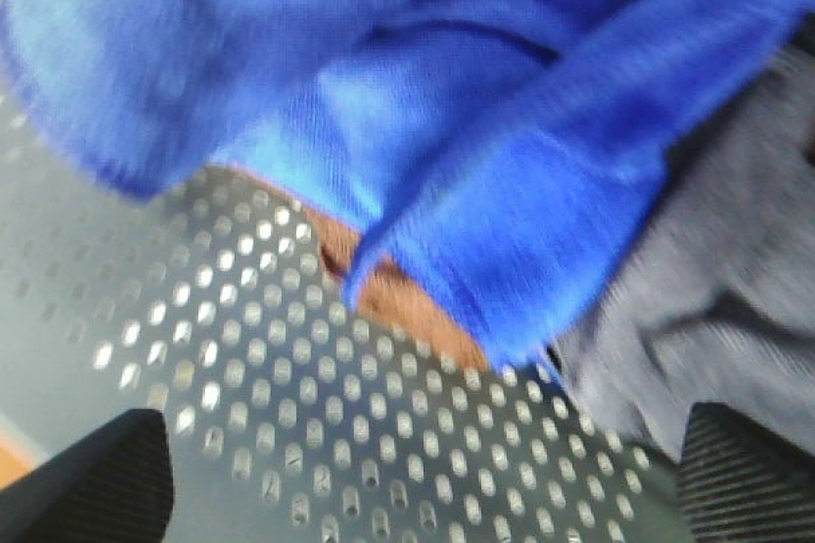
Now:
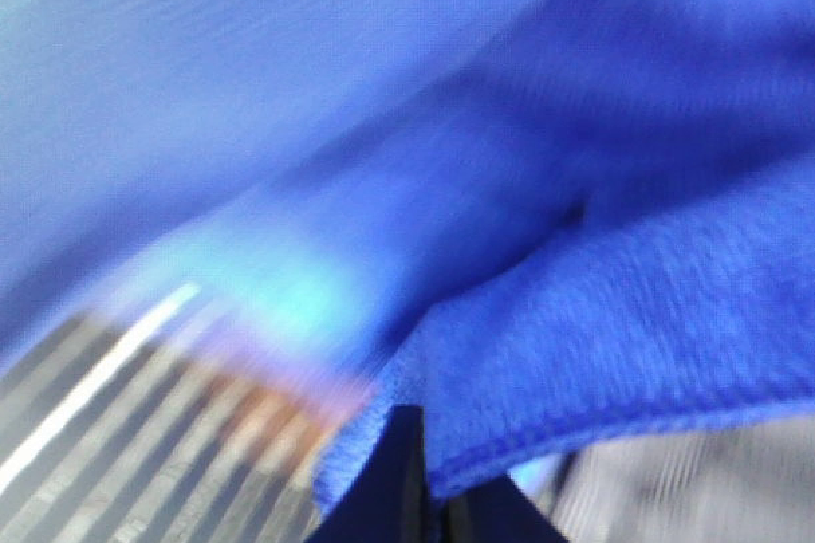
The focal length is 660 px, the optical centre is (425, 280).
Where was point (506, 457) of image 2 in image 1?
moved
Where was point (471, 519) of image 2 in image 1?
on the gripper
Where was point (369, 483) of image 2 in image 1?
on the gripper
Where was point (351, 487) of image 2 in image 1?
on the gripper
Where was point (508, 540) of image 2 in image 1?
on the gripper
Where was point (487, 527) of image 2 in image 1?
on the gripper
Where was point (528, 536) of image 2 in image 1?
on the gripper
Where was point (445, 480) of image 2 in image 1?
on the gripper
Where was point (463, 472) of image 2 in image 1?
on the gripper
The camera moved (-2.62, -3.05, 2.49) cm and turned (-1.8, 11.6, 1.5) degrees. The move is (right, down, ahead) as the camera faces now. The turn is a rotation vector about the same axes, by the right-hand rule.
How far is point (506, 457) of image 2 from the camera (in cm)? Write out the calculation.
Match in image 1: it moved, so can't triangulate
Estimated depth ≈ 9.2 cm
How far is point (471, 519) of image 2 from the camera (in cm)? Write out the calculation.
Match in image 1: it moves with the camera, so can't triangulate
Estimated depth ≈ 8.0 cm
